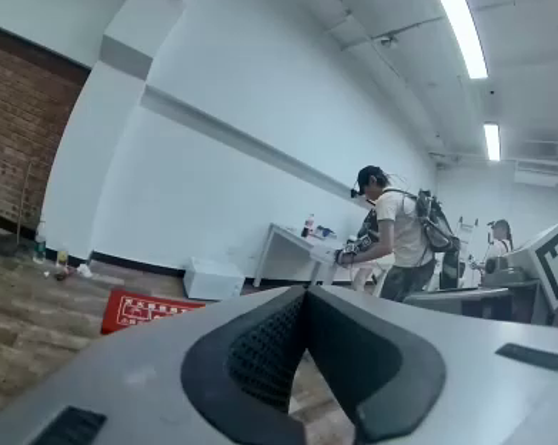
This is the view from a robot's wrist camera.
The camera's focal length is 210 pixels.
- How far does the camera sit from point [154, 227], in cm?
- Point [154, 227] sits about 177.3 centimeters away.
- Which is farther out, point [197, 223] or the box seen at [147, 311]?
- Point [197, 223] is further.
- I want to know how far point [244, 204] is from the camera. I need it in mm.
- About 2151 millimeters from the camera.
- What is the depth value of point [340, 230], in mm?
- The camera is 3025 millimeters from point [340, 230].
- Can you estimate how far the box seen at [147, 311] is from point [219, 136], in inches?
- 62.5 inches or so.
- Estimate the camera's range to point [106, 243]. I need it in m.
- Roughly 1.595 meters from the viewpoint.
